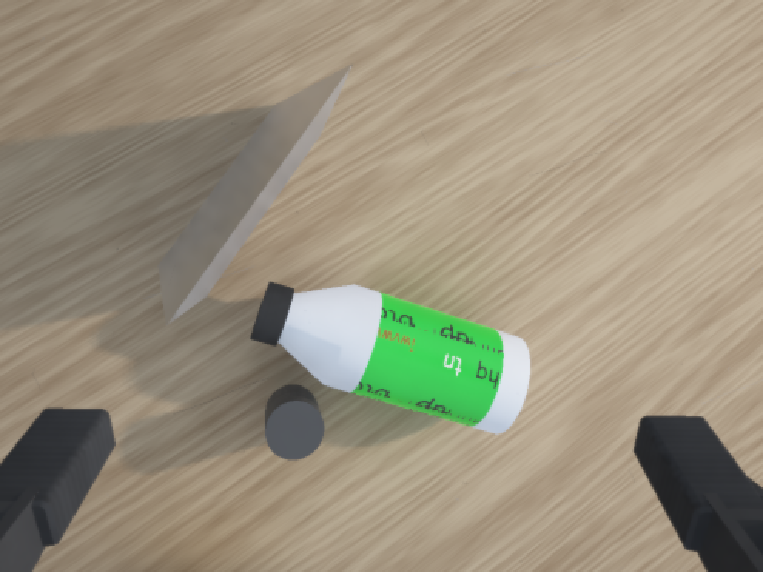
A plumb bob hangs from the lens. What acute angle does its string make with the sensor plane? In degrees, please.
79
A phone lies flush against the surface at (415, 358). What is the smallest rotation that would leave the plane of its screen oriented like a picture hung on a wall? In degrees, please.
86
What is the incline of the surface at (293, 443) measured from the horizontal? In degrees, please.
0
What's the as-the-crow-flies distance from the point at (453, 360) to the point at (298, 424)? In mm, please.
81
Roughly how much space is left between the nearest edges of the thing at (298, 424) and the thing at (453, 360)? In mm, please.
10
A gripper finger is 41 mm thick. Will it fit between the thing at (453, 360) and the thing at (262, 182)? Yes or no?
no
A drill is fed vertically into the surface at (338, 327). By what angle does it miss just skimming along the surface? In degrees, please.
62
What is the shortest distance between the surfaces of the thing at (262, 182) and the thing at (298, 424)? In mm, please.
63
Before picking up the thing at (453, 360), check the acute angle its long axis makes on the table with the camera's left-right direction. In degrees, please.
18
